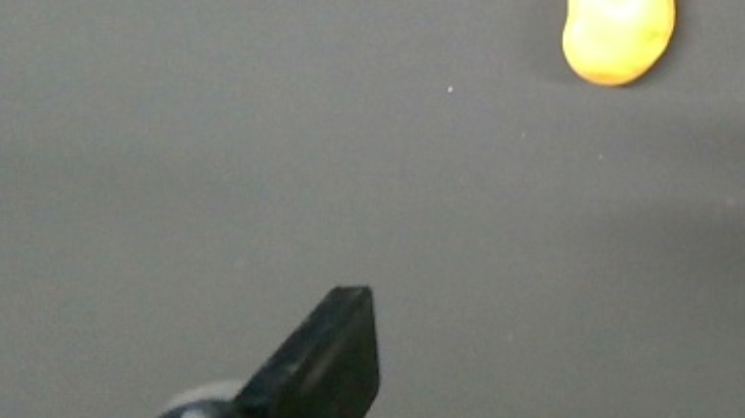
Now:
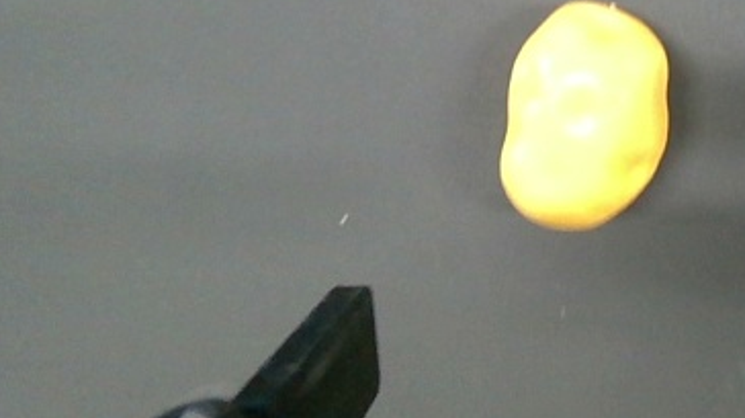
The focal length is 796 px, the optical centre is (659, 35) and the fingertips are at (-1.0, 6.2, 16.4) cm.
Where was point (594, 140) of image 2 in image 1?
[626, 20]
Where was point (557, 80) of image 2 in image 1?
out of view
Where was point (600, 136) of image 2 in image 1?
[630, 17]
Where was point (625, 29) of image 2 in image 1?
out of view
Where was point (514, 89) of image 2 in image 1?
out of view
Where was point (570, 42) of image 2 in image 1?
out of view
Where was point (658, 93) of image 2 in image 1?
out of view
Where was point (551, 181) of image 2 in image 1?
[597, 48]
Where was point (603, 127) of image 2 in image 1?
[632, 12]
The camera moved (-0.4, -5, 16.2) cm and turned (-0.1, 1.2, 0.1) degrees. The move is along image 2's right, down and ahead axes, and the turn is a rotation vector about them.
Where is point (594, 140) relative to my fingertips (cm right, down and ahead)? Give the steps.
Match in image 1: (626, 20)
Lens distortion: small
Without the rotation = (626, 20) rotated by (0.1, -1.2, -0.1) degrees = (609, 19)
Parallax in y = 19 − 140 = -121 px
Pixels from centre = 19 − 35 = -16 px
Depth = (focal length × move down − pixels from centre × move ahead) ÷ parallax = (796 × (-5) − (-16) × 16.2) ÷ (-121) = (-3980 − (-259.2)) ÷ (-121) = -3720.8 ÷ (-121) = 30.8 cm
Right of the camera = (x − centre x) × depth ÷ focal length = (594 − 659) × 30.8 ÷ 796 = -2.5 cm
Down from the camera = (y − centre y) × depth ÷ focal length = (140 − 35) × 30.8 ÷ 796 = 4.1 cm
Offset = (right, down, depth) − fingertips = (-2.5, 4.1, 30.8) − (-1.0, 6.2, 16.4) = (-1.5, -2.1, 14.4) cm
If I closed now, would that point be between the fingertips? no
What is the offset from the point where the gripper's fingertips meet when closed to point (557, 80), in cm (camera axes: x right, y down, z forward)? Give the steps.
Match in image 1: out of view, so can't triangulate
Depth by eye ≈ 30.8 cm
Right of the camera = (x − centre x) × depth ÷ focal length = (557 − 659) × 30.8 ÷ 796 = -3.9 cm
Down from the camera = (y − centre y) × depth ÷ focal length = (80 − 35) × 30.8 ÷ 796 = 1.7 cm
Offset = (right, down, depth) − fingertips = (-3.9, 1.7, 30.8) − (-1.0, 6.2, 16.4) = (-2.9, -4.5, 14.4) cm
If I closed now, would that point be between the fingertips? no
